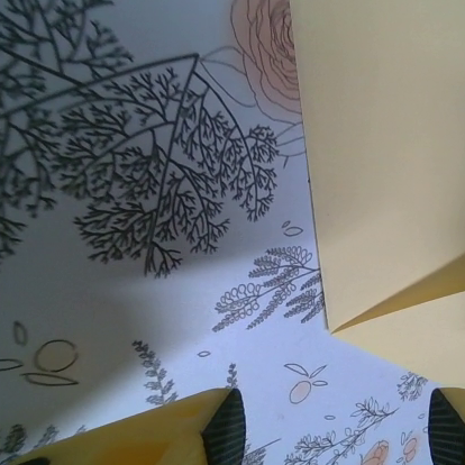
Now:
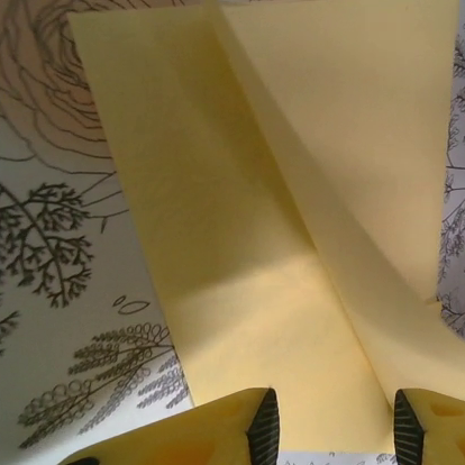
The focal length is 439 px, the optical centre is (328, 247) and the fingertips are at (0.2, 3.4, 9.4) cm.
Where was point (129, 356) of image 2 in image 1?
[285, 271]
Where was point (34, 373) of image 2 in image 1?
[230, 270]
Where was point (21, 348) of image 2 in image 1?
[226, 248]
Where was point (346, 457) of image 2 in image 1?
[414, 404]
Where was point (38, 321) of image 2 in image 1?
[239, 229]
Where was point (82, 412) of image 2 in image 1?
[251, 311]
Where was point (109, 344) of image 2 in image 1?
[275, 258]
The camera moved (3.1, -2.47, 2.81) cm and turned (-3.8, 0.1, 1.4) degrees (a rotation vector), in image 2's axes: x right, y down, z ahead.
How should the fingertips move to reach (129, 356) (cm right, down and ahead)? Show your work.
Match in image 1: (285, 271)
Lens distortion: small
Without the rotation = (285, 271) rotated by (3.8, -0.1, -1.4) degrees = (285, 243)
Disparity in x = 285 - 129 = 156 px
Pixels from centre = 285 - 328 = -43 px
Depth = (focal length × move right - pixels from centre × move ahead) / disparity = (439 × 3.1 - (-43) × 2.81) / 156 = (1360.9 - (-120.83)) / 156 = 1481.73 / 156 = 9.5 cm
Right of the camera = (x - centre x) × depth / focal length = (129 - 328) × 9.5 / 439 = -4.3 cm
Down from the camera = (y - centre y) × depth / focal length = (356 - 247) × 9.5 / 439 = 2.4 cm
Offset = (right, down, depth) - fingertips = (-4.3, 2.4, 9.5) - (0.2, 3.4, 9.4) = (-4.5, -1.0, 0.1) cm
Is that point where the fingertips would close? maybe
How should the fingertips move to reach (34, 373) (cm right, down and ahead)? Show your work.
Match in image 1: (230, 270)
Lens distortion: small
Without the rotation = (230, 270) rotated by (3.8, -0.1, -1.4) degrees = (230, 243)
Disparity in x = 230 - 34 = 196 px
Pixels from centre = 230 - 328 = -98 px
Depth = (focal length × move right - pixels from centre × move ahead) / disparity = (439 × 3.1 - (-98) × 2.81) / 196 = (1360.9 - (-275.38)) / 196 = 1636.28 / 196 = 8.3 cm
Right of the camera = (x - centre x) × depth / focal length = (34 - 328) × 8.3 / 439 = -5.6 cm
Down from the camera = (y - centre y) × depth / focal length = (373 - 247) × 8.3 / 439 = 2.4 cm
Offset = (right, down, depth) - fingertips = (-5.6, 2.4, 8.3) - (0.2, 3.4, 9.4) = (-5.8, -1.0, -1.1) cm
Is that point where the fingertips would close? no
